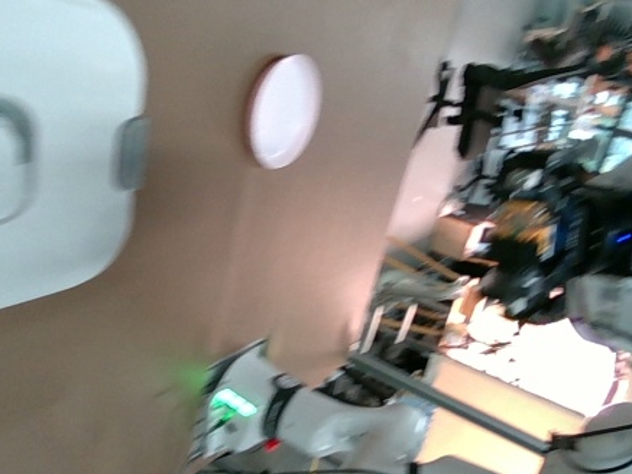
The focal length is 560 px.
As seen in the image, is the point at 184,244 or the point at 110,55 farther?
the point at 184,244

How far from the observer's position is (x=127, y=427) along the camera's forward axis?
0.87 metres

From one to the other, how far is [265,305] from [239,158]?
0.35 meters

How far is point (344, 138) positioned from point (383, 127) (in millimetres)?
188

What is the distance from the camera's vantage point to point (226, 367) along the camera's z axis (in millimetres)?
1066

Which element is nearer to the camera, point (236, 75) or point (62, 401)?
point (62, 401)

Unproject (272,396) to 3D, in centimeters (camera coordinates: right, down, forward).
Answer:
(-8.0, 29.5, 101.5)

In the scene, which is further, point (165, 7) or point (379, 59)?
point (379, 59)

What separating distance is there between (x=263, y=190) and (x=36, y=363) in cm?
45.7

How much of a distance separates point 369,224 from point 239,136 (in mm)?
642

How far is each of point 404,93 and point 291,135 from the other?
0.48 meters

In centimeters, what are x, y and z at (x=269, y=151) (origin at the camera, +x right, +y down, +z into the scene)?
(-7.5, -14.0, 93.9)

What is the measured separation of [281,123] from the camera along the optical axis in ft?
3.09

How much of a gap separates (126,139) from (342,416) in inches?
24.56

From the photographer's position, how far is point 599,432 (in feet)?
1.98

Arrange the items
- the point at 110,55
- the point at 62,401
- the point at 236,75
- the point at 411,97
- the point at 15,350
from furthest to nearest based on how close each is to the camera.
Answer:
the point at 411,97 → the point at 236,75 → the point at 62,401 → the point at 15,350 → the point at 110,55

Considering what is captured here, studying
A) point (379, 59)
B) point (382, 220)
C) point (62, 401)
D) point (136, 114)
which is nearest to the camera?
point (136, 114)

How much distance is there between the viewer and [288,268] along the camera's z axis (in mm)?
1150

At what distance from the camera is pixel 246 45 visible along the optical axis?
0.82 meters

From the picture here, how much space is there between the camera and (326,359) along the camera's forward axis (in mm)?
1518

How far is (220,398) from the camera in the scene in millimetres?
1032

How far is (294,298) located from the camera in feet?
4.01

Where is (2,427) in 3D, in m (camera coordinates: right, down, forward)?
(-0.375, 0.228, 0.661)
